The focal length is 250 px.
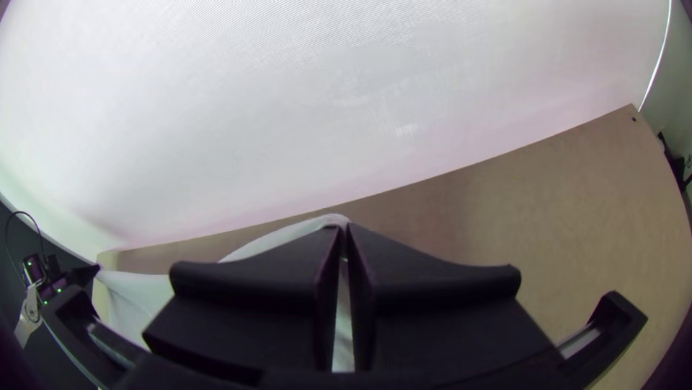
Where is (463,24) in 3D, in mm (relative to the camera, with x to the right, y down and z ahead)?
(72, -85, 120)

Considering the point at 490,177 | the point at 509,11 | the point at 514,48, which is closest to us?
the point at 509,11

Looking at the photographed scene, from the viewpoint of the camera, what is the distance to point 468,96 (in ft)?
0.529

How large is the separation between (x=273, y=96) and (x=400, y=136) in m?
0.098

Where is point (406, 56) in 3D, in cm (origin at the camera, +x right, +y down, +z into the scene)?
(3.7, -6.6, 13.7)

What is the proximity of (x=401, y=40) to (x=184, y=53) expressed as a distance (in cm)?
13.0

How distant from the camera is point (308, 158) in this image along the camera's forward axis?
19.9cm

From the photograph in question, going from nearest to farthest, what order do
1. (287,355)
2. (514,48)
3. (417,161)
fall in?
(287,355) < (514,48) < (417,161)

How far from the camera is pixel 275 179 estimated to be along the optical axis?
0.704ft

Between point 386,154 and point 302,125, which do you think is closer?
point 302,125

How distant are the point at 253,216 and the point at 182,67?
0.159 meters

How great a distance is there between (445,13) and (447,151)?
0.356 feet

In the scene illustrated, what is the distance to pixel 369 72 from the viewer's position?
0.145 metres

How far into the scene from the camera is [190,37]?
0.108 m

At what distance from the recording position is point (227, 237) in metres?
0.237

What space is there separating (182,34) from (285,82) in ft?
0.239

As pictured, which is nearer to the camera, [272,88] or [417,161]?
[272,88]

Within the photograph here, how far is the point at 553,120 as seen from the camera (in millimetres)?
158

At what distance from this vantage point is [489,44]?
0.129 m

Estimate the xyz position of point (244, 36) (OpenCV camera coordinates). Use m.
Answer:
(-0.055, -0.071, 0.116)

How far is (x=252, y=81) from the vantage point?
0.140 meters
